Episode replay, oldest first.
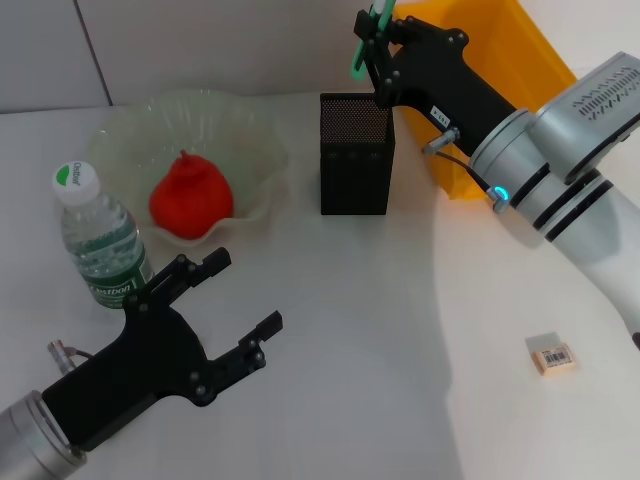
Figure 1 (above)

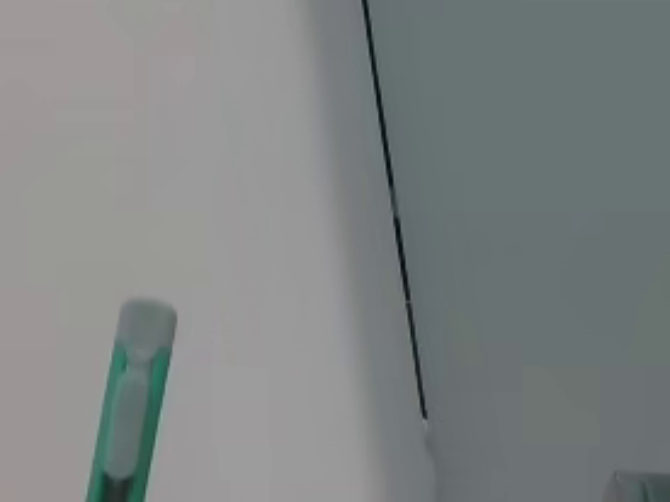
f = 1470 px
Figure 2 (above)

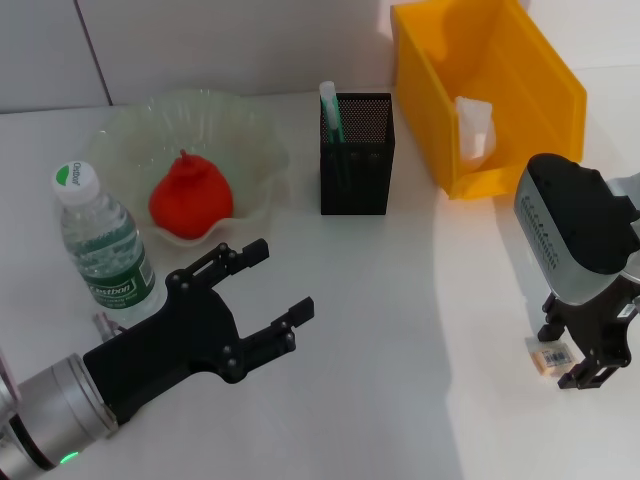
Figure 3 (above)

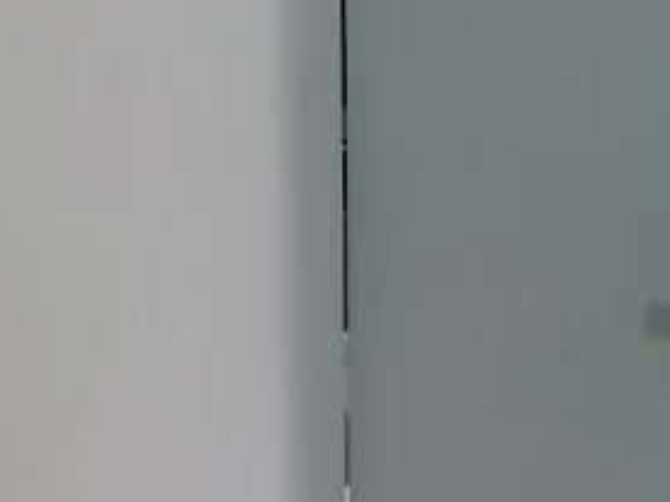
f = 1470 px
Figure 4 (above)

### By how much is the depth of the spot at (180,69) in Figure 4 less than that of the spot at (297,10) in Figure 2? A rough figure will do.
6 inches

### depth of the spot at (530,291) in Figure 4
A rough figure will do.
Roughly 34 inches

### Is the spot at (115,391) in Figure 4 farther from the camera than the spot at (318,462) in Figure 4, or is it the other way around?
The spot at (318,462) in Figure 4

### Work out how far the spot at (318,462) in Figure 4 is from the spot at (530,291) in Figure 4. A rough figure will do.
Roughly 6 inches

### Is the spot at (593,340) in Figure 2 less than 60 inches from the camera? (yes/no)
Yes

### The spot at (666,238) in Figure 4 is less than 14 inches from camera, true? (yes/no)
No

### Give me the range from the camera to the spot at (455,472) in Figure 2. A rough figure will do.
Roughly 36 inches

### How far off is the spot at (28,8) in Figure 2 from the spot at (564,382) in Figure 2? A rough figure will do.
Roughly 15 inches

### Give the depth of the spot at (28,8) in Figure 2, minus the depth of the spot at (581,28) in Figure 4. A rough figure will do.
-6 inches

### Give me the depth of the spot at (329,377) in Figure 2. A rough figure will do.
Roughly 33 inches

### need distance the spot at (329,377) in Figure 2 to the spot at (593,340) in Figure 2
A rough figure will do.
Roughly 6 inches

